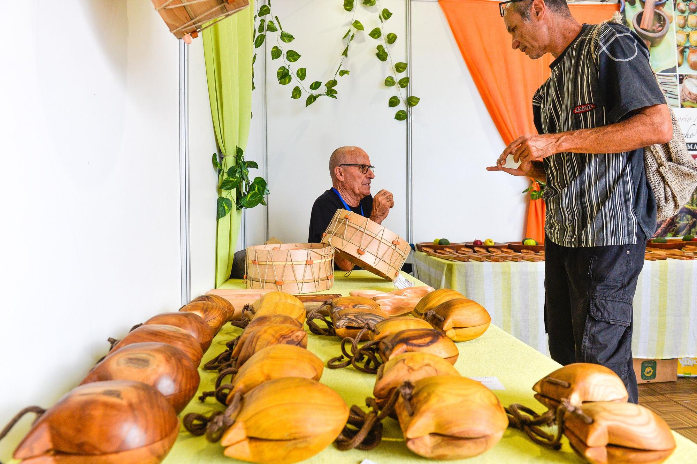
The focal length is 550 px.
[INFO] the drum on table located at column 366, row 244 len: 0.32 m.
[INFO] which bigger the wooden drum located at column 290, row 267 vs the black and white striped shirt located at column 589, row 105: The black and white striped shirt.
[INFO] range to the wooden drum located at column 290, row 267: 1.96 m.
